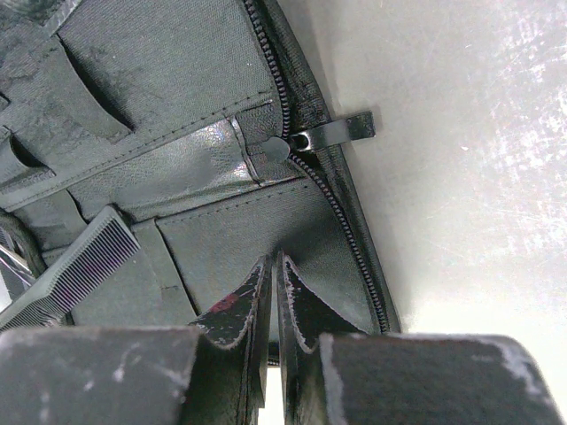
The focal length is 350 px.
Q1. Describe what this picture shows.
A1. A black zippered case with straps and a comb lies open on a pale surface, with dark gripper fingers at the bottom edge of the view.

Q2. Tell me the distance between point <559, 243> and point <433, 322>. Answer in centimeters.
A2. 5.3

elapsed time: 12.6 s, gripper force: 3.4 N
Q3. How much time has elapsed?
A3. The elapsed time is 12.6 s.

Q4. Depth of the case seen at <205, 221> from the viewer? Answer in centimeters.
A4. 15.8

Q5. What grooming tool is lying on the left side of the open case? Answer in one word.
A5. Comb

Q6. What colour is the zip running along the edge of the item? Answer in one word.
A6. Black

Q7. Tell me how far it is between the case seen at <205, 221> and point <503, 88>. Answer in centimeters.
A7. 12.2

